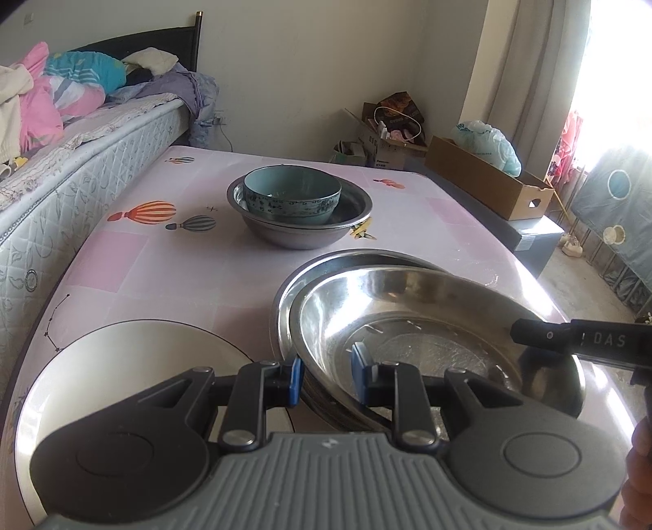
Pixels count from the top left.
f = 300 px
Prompt: Less than 300 millimeters between the lens and the mattress @ 82,171?
Response: No.

Prompt: Less than 120 millimeters between the lens and the pink table @ 163,265?
Response: No.

Prompt: Less than 500 millimeters between the lens and the steel plate @ 428,326?
Response: Yes.

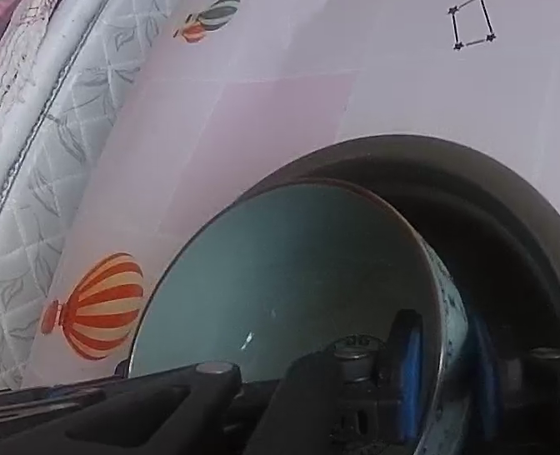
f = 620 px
Prompt: Less than 100 millimeters between the lens and the spot at pixel 457,137?
Response: No.

Prompt: Less than 200 millimeters between the lens and the spot at pixel 229,402?
Response: Yes.

Prompt: Less than 180 millimeters between the lens and the spot at pixel 422,6?
Response: No.

